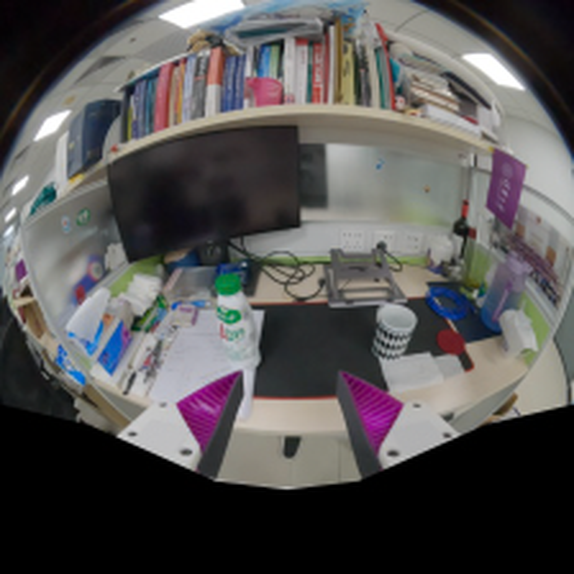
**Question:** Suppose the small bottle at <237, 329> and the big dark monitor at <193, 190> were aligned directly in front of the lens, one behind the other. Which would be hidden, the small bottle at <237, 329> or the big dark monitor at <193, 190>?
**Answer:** the big dark monitor

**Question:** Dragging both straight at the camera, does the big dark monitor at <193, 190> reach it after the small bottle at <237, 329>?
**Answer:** yes

